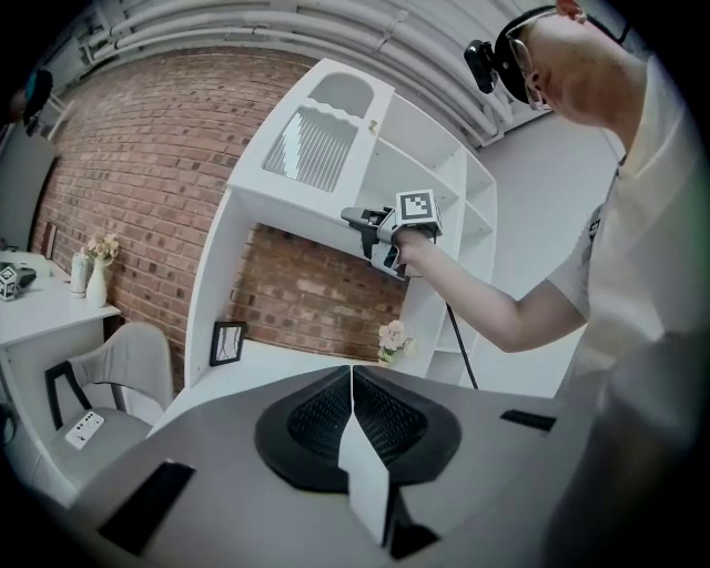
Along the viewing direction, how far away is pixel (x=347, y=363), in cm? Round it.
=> 67 centimetres
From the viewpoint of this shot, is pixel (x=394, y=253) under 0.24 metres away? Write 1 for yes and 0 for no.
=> 0
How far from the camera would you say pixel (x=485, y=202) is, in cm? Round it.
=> 71 centimetres
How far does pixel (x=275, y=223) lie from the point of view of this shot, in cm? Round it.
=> 52 centimetres
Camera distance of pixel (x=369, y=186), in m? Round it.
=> 0.66 metres
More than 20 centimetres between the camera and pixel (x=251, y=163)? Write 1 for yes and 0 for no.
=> 1
